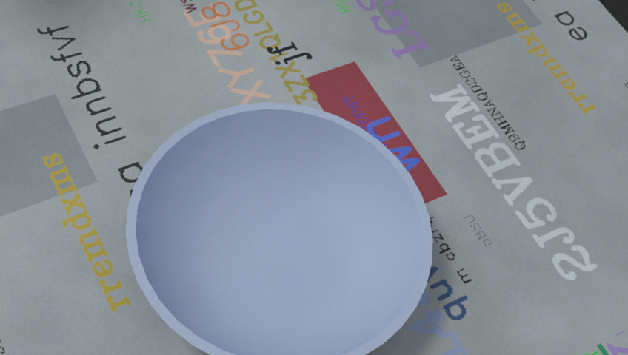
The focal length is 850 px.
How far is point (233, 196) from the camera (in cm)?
29.9
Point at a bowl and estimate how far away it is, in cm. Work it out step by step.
Pixel: (278, 234)
Edges: (126, 228), (430, 228)
Apparent size = 430 − 126 = 304 px
Physical size ≈ 9.8 cm
Distance from the camera = focal length × physical size ÷ apparent size = 850 × 9.8 ÷ 304 = 27.4 cm
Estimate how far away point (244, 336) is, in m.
0.27
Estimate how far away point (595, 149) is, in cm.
34.2
